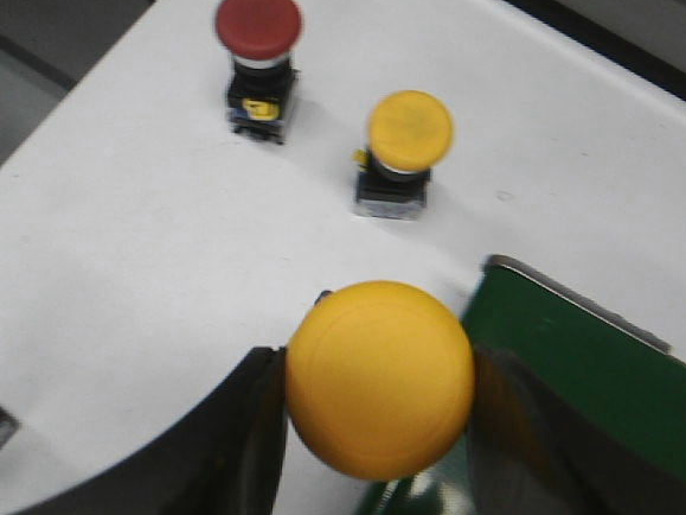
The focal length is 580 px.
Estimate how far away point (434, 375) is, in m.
0.114
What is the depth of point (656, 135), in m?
0.350
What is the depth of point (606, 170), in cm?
33.9
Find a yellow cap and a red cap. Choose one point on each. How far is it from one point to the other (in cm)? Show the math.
Yellow cap: pixel (411, 125), depth ≈ 24.9 cm
Red cap: pixel (256, 25), depth ≈ 25.2 cm
Difference across the image ≈ 8.0 cm
Depth difference = 25.2 - 24.9 = 0.3 cm
Total distance = √(difference across the image² + depth difference²) = √(8.0² + 0.3²) = 8.0 cm
